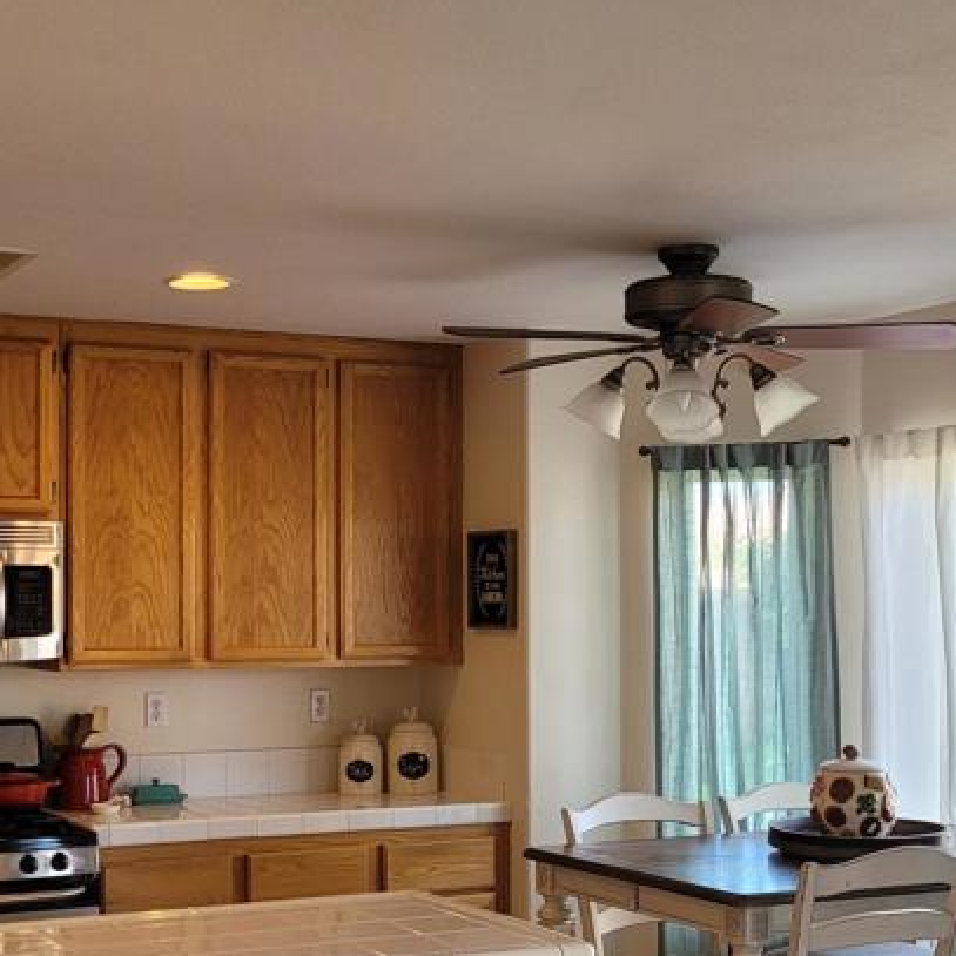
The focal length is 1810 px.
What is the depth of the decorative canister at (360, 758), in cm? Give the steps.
Edge pixels: (362, 725), (360, 800)
True span ≈ 25.8 cm
Span in pixels = sqrt((362 - 360)^2 + (800 - 725)^2) = 75 px
Distance from the camera = focal length * true span / span in pixels = 1810 * 25.8 / 75 = 622.6 cm
